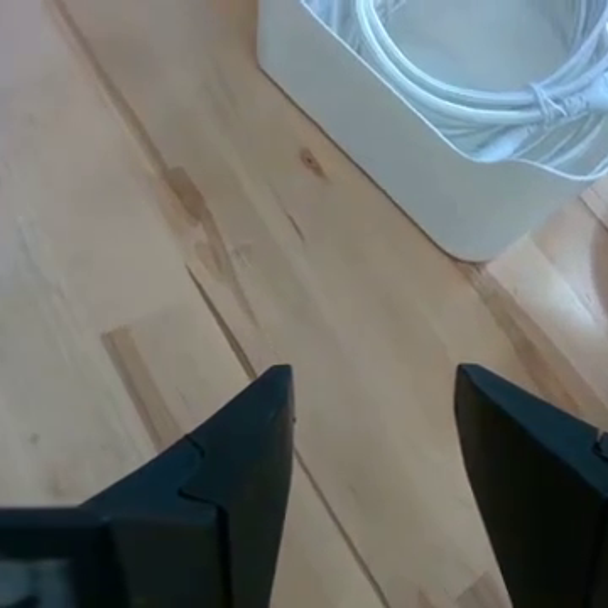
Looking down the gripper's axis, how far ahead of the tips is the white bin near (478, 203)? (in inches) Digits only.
5.8

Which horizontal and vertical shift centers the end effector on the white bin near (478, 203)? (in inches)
right: 2.1, then up: 0.5

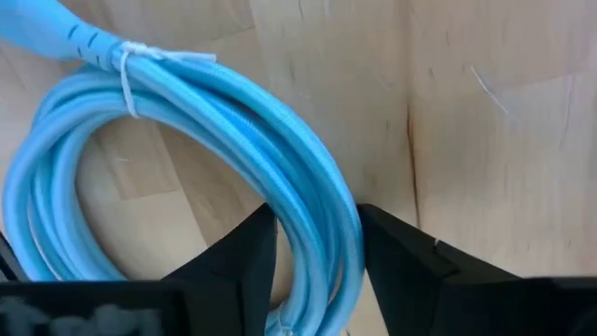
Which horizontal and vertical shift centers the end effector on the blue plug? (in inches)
left: 3.2, then up: 2.5

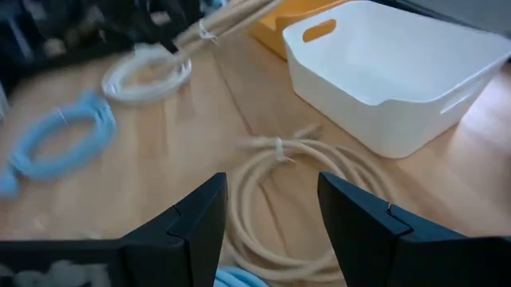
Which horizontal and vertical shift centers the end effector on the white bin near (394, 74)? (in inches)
right: 6.9, then up: 0.8

